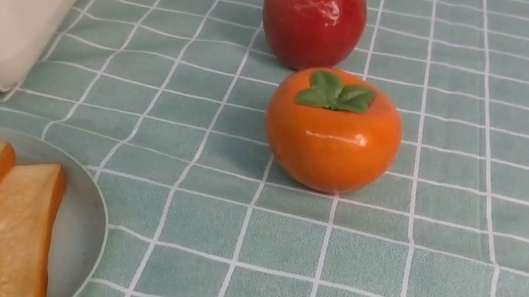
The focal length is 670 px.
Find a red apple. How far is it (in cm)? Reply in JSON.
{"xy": [313, 3], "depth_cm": 49.0}
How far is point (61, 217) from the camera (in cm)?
39.0
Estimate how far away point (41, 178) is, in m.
0.39
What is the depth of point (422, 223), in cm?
42.0
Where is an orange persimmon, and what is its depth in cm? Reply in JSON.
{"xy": [333, 118], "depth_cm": 39.7}
